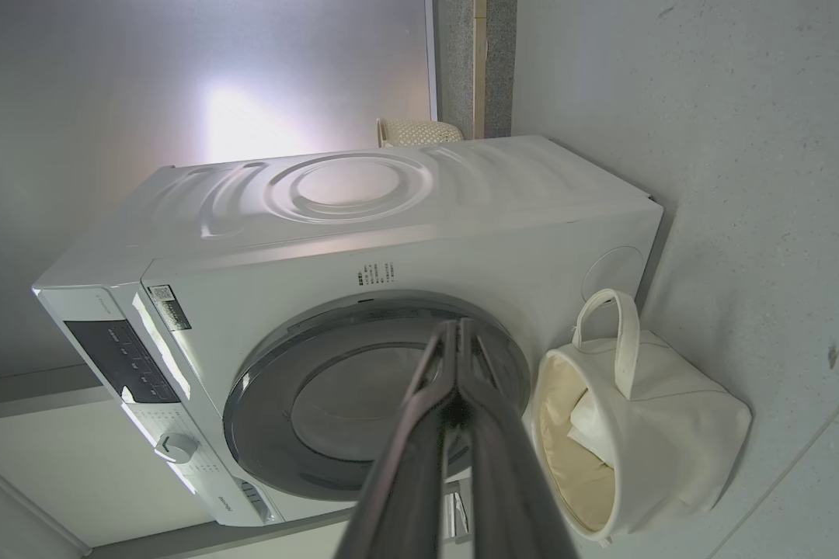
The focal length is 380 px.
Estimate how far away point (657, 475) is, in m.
0.48
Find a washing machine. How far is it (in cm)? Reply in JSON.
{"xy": [248, 297], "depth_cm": 46.4}
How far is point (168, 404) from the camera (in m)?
0.52
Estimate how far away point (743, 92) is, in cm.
44.8
